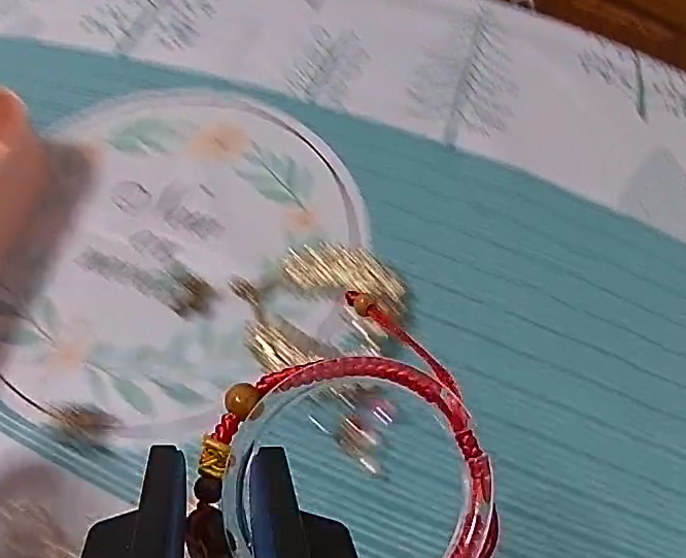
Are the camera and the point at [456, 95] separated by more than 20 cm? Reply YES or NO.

YES

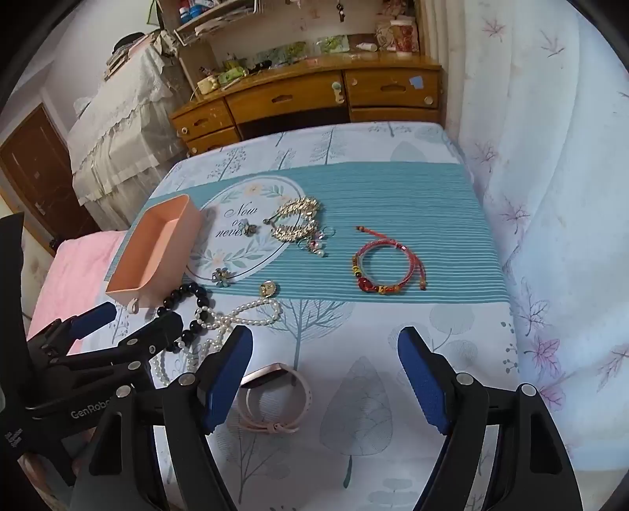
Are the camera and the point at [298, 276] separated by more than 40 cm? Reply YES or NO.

NO

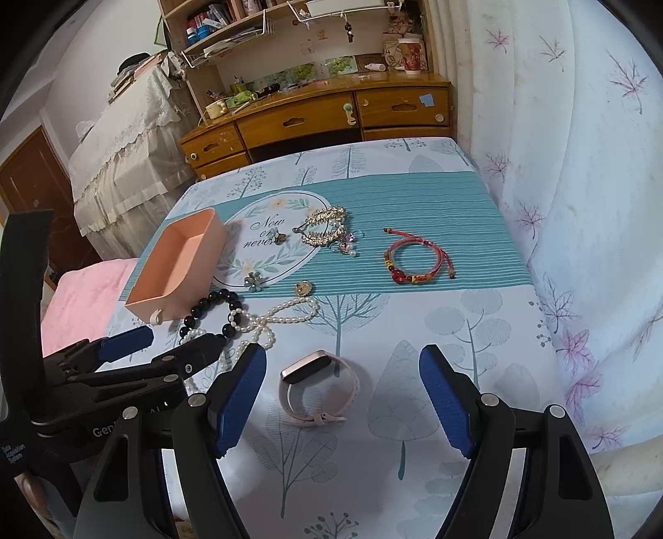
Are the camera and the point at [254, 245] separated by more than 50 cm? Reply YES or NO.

NO

